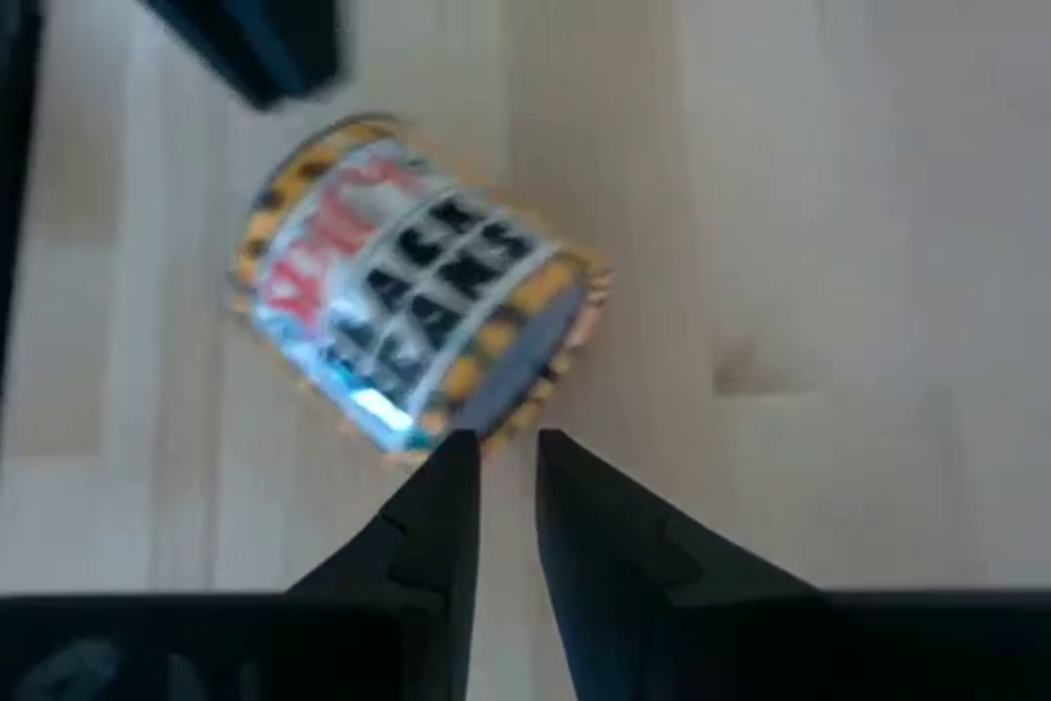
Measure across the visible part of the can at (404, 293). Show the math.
Physical span ≈ 5.0 cm
Endpoints: (329, 401), (478, 189)
Span in pixels = √((478 − 329)² + (401 − 189)²) = 259 px
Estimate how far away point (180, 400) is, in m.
0.197
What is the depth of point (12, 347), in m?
0.225
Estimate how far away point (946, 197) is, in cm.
14.0
